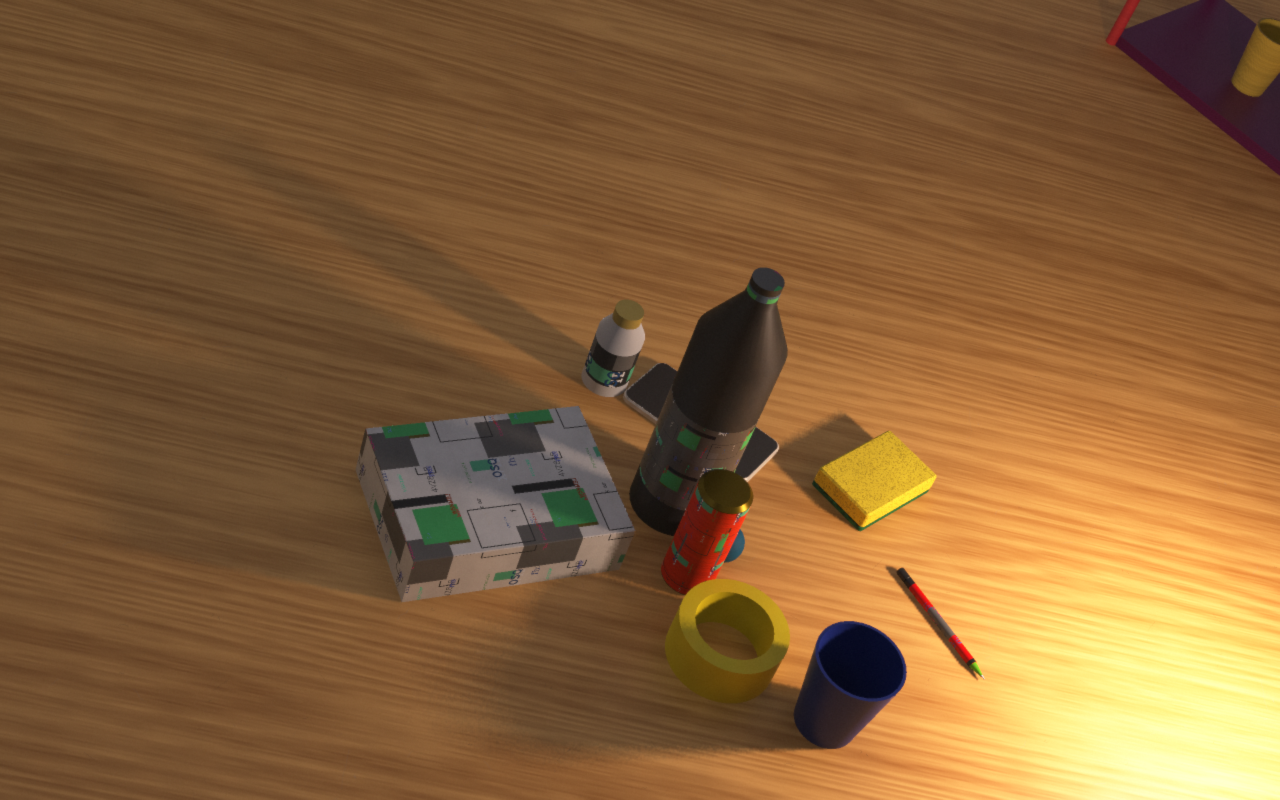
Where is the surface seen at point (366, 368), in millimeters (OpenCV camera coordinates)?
(-275, -32, 1852)

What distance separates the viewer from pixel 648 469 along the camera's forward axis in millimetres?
1778

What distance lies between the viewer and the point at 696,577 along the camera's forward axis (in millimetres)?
1737

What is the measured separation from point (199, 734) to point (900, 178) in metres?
1.19

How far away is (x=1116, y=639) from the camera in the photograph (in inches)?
73.76

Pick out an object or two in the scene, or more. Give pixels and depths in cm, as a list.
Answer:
- bottle (615, 350): 186.7 cm
- box (492, 502): 169.5 cm

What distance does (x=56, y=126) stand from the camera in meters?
1.97

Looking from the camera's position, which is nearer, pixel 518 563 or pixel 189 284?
pixel 518 563

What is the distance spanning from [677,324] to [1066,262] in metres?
0.56

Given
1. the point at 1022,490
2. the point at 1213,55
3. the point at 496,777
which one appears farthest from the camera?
the point at 1213,55

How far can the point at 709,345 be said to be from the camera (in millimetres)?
1651

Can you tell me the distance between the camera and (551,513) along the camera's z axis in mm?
1705

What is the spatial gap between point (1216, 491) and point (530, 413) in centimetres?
81.1

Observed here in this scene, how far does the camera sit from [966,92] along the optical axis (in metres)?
2.49

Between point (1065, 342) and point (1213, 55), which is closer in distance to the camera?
point (1065, 342)

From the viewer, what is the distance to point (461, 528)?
65.54 inches

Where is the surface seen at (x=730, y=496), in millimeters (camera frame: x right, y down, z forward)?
(82, 88, 1679)

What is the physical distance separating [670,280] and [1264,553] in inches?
28.30
